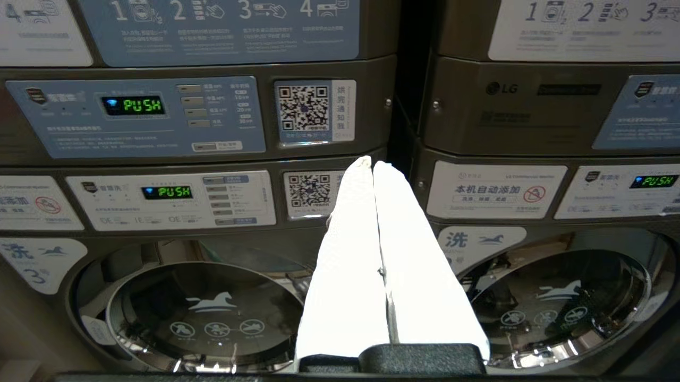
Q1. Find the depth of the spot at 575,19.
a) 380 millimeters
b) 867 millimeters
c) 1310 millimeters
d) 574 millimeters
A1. a)

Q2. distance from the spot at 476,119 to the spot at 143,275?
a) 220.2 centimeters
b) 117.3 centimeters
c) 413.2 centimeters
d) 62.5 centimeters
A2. d)

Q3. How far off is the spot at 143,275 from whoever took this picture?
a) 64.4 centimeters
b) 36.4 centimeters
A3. a)

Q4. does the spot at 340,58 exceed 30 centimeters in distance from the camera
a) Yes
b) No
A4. a)

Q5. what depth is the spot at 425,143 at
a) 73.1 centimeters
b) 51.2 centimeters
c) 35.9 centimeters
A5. b)

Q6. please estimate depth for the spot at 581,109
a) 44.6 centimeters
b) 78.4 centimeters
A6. a)

